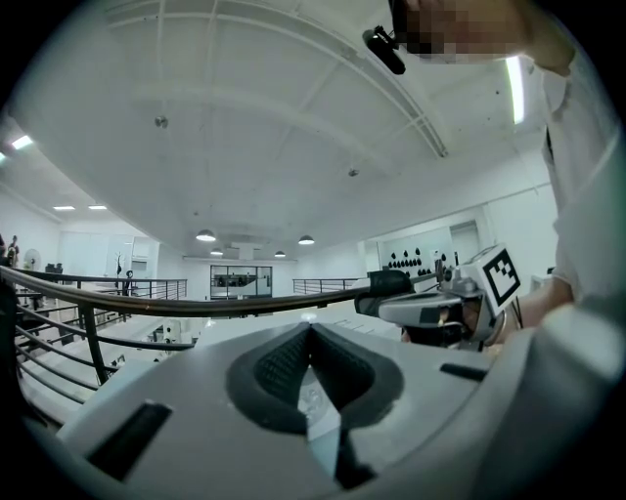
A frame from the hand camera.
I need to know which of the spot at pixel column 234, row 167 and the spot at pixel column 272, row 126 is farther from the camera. The spot at pixel column 234, row 167 is deeper.
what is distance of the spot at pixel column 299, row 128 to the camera Around 7.1 ft.
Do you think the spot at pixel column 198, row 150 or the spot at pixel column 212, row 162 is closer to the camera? The spot at pixel column 198, row 150 is nearer.
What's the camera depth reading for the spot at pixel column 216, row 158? I'd estimate 8.1 ft.
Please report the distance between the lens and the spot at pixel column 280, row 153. About 8.8 ft from the camera.
